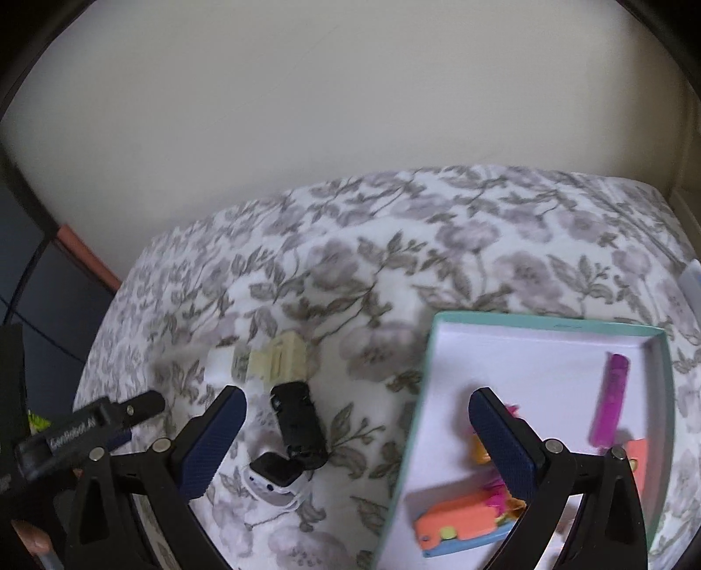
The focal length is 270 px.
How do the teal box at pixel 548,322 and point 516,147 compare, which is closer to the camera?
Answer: The teal box at pixel 548,322.
